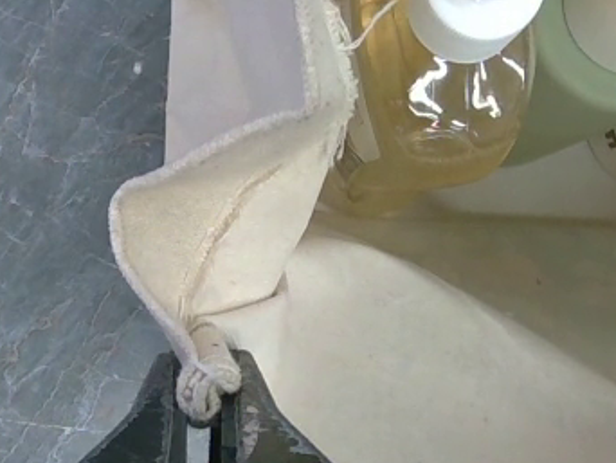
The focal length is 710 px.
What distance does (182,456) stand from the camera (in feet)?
0.281

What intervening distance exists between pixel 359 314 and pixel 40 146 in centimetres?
22.1

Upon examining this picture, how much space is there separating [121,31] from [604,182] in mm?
246

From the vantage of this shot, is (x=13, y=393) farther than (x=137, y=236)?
Yes

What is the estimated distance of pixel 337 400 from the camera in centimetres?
17.6

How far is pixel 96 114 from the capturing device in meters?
0.346

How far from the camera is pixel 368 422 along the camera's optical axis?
175 mm

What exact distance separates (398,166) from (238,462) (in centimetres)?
14.6

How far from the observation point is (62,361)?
0.337m

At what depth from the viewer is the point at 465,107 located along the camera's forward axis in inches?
8.12

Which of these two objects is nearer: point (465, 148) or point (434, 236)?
point (465, 148)

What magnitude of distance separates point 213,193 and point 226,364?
31 millimetres

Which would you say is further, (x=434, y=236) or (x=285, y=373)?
(x=434, y=236)

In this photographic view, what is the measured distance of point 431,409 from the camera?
0.185 metres

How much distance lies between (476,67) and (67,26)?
23.0 cm

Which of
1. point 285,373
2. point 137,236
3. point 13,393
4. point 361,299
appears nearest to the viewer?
point 137,236

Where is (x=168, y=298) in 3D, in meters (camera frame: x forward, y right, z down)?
(0.129, -0.026, 0.012)

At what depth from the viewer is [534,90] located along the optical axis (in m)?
0.254

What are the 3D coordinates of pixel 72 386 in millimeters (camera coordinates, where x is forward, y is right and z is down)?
(337, -118, 78)

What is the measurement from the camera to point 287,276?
0.181m

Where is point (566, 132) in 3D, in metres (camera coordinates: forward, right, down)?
(0.274, 0.094, -0.036)

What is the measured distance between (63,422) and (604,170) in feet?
0.949

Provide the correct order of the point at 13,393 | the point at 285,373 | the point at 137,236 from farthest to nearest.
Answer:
1. the point at 13,393
2. the point at 285,373
3. the point at 137,236
